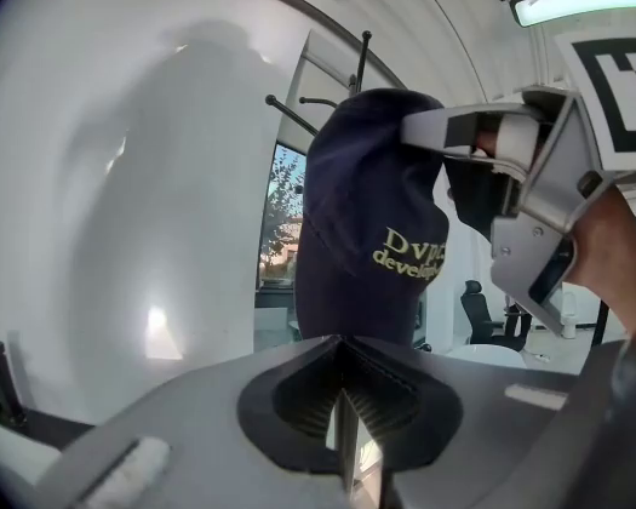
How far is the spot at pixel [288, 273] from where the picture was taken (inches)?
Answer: 31.6 in
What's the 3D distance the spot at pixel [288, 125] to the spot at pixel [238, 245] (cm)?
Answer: 66.6 cm
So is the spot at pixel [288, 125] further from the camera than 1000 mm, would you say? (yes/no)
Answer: no
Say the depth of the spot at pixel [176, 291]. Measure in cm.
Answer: 35.3 cm
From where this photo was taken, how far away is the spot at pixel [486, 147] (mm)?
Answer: 69 mm
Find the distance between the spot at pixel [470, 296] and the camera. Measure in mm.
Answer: 1699 mm
